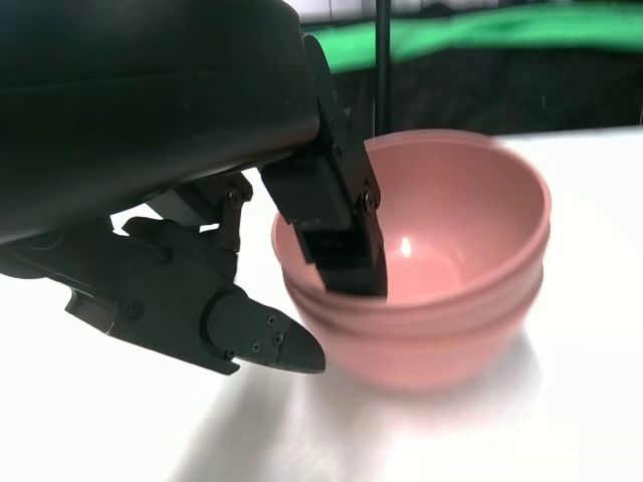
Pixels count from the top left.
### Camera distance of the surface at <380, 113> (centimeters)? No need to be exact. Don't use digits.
seventy-two centimetres

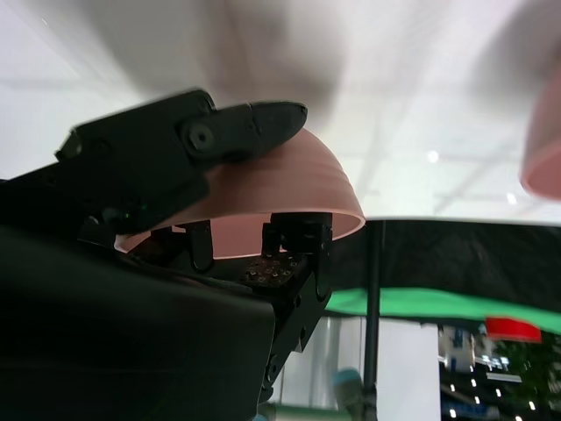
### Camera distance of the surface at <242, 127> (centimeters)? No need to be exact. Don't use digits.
ten centimetres

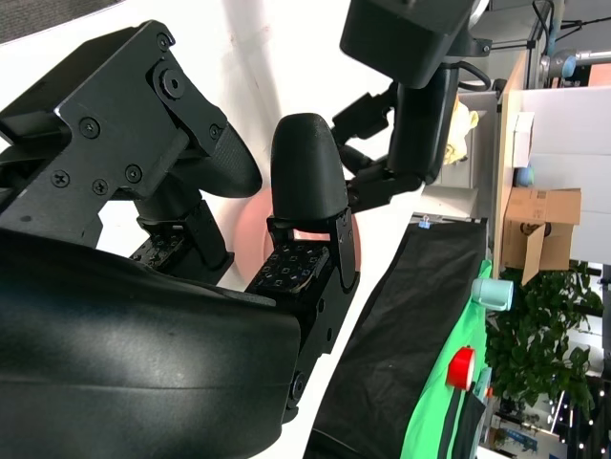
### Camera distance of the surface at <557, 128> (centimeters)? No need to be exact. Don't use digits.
one hundred seventy centimetres

